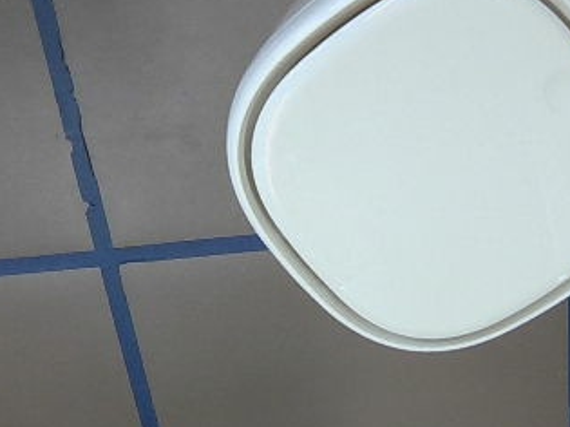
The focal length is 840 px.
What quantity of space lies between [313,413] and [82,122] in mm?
206

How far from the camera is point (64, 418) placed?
500 mm

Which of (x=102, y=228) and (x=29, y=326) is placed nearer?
(x=102, y=228)

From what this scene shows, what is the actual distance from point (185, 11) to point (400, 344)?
19.1 centimetres

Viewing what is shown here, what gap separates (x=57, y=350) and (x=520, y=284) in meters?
0.293

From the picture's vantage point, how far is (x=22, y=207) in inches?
17.46

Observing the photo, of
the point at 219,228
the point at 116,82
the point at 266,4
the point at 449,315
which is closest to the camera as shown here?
the point at 449,315

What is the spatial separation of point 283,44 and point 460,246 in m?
0.088

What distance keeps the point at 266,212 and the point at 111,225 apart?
0.183 metres

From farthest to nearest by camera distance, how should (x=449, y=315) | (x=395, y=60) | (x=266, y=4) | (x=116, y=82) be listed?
(x=116, y=82)
(x=266, y=4)
(x=449, y=315)
(x=395, y=60)

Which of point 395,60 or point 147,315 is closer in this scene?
point 395,60

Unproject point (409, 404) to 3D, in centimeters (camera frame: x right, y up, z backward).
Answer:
(7.1, -10.8, -47.1)

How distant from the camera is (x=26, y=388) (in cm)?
49.4

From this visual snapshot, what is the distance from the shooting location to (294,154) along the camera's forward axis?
0.266 meters

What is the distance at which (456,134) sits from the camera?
0.844ft

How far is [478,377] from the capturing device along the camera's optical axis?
459 millimetres

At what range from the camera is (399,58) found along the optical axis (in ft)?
0.817

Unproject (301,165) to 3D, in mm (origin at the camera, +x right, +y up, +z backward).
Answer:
(5, 15, -268)

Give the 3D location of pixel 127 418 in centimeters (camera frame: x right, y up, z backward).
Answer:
(-8.9, -11.8, -49.6)

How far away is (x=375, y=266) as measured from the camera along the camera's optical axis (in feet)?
0.919

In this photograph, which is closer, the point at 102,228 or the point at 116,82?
the point at 116,82

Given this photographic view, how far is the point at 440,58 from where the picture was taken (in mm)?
248

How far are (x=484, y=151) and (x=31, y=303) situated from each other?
0.973 ft
